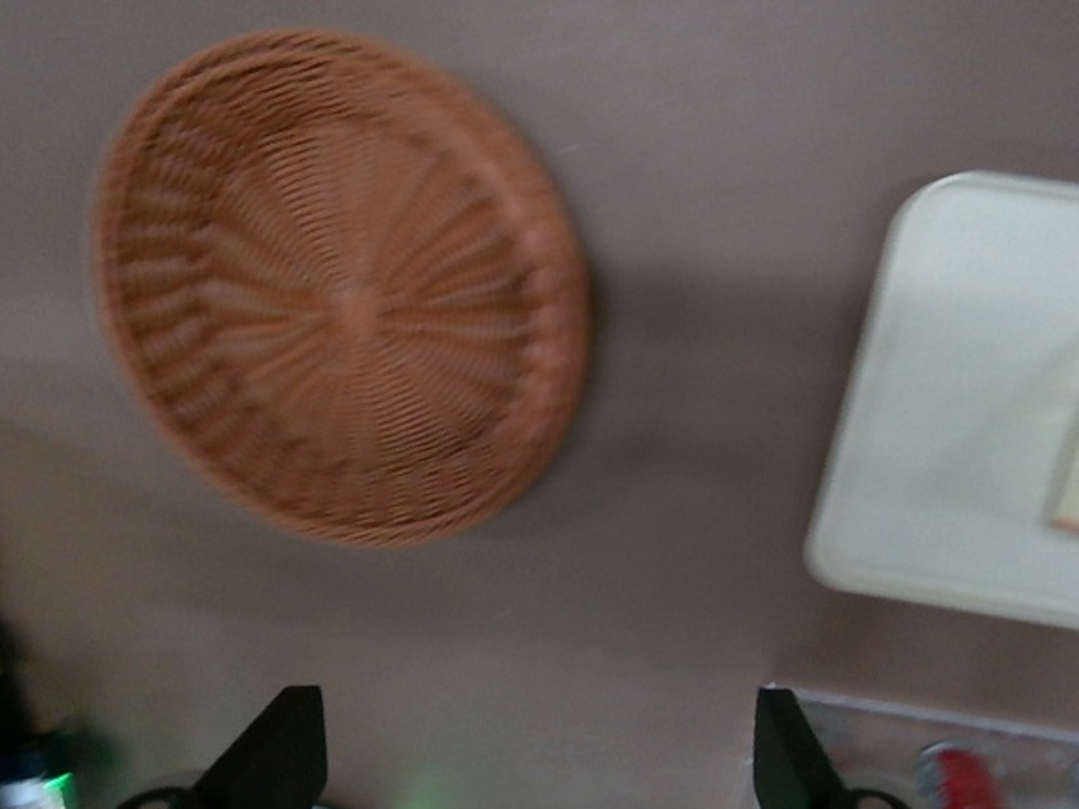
Q: Someone sees this photo reflected in a mirror. Which half, left or right, should they look at to find the part of the basket at (x=331, y=286)?
A: right
Q: Suppose a toy car drives from the basket at (x=331, y=286) straight to the photo's left side. Does it have to cross the middle of the photo?
A: no
